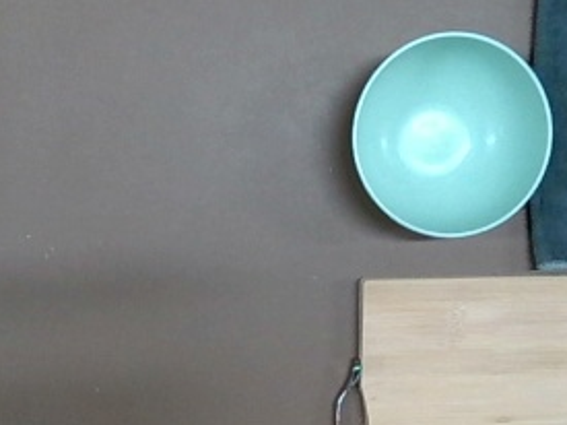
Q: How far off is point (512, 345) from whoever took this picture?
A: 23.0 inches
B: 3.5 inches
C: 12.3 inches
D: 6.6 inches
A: A
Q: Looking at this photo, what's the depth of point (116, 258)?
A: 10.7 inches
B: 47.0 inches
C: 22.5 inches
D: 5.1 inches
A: C
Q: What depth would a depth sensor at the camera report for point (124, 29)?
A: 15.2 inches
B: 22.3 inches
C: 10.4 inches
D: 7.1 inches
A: B
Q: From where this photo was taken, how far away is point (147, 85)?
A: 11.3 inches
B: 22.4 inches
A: B
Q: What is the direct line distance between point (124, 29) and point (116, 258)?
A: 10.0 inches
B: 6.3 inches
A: B
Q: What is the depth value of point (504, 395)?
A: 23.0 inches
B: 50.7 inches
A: A
